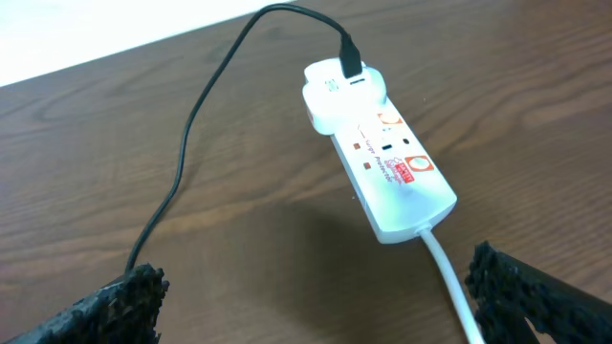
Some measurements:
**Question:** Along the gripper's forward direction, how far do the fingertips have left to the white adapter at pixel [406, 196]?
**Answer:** Approx. 13.1 cm.

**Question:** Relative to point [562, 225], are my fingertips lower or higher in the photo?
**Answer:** Lower.

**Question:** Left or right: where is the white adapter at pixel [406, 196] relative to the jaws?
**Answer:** Right.

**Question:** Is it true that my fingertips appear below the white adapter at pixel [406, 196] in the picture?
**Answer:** Yes.

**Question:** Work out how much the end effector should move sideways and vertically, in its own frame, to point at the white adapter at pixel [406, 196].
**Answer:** 7.7 cm right, 4.3 cm down.

